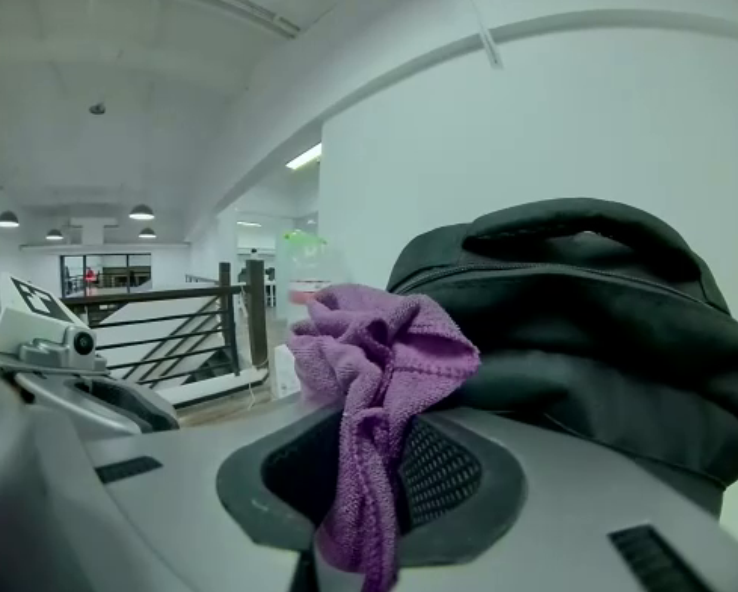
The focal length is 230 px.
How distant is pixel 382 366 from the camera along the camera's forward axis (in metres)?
0.100

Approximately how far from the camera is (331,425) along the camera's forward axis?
8.6 cm

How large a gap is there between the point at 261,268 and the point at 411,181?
1.787 m

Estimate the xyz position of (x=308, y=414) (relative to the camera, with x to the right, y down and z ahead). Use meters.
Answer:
(-0.024, 0.047, 0.083)

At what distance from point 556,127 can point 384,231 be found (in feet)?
2.470

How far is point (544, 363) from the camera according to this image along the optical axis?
3.51 inches

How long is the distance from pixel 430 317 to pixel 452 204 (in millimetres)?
789

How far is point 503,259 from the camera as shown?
114 millimetres

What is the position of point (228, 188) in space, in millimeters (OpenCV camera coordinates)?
(-1642, -1239, 2260)

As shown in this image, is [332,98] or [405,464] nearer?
[405,464]

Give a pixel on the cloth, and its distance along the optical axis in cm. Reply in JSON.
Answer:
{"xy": [379, 349], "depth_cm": 10.2}

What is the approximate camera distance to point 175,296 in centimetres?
162.2

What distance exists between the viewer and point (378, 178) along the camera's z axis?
3.147 ft

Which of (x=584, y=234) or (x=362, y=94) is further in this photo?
(x=362, y=94)

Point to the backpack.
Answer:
[596, 319]

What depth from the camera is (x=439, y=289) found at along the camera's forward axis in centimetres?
12.1

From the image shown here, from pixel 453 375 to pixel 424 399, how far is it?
0.016 meters

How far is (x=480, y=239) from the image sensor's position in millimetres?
120
